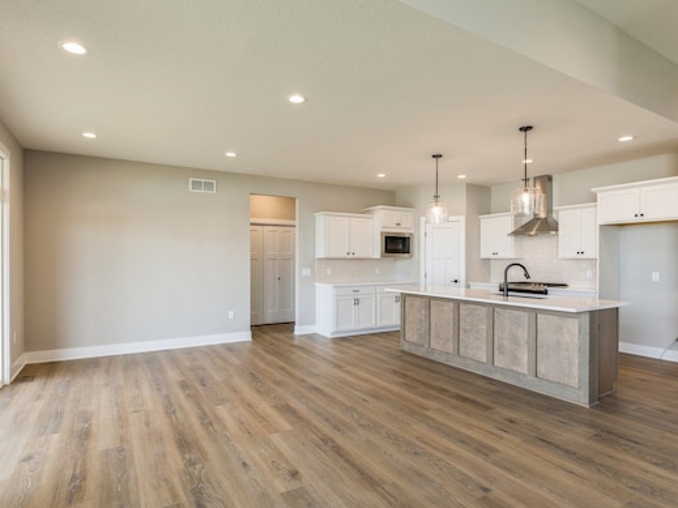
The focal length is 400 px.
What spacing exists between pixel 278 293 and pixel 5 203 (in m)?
4.85

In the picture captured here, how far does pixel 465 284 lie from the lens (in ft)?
22.8

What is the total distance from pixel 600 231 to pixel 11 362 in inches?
284

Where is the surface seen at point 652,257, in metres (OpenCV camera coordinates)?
(4.09, 0.05, 5.35)

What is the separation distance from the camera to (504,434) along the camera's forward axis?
300 centimetres

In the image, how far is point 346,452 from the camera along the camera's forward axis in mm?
2702

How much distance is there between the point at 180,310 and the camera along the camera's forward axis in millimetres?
5816

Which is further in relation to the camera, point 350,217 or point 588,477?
point 350,217

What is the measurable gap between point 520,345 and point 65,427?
4079 millimetres

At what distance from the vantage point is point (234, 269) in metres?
6.22

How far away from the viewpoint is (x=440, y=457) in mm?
2637

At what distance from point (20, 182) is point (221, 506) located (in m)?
4.65

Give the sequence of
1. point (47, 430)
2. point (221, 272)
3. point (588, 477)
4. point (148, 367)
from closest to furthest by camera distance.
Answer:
point (588, 477) < point (47, 430) < point (148, 367) < point (221, 272)

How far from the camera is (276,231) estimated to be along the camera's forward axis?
8189 mm

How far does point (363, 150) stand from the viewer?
500 cm

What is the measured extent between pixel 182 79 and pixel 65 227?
3298 millimetres

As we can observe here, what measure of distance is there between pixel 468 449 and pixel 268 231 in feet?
20.0

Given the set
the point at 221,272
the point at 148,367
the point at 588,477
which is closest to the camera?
the point at 588,477

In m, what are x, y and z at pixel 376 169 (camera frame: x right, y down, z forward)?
(0.56, -1.26, 6.02)

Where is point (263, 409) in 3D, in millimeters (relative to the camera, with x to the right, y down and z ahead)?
(-657, 1343, 3458)

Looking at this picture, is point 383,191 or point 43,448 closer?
point 43,448

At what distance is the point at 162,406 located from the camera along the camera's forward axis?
3.51 metres

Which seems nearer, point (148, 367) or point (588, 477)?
point (588, 477)
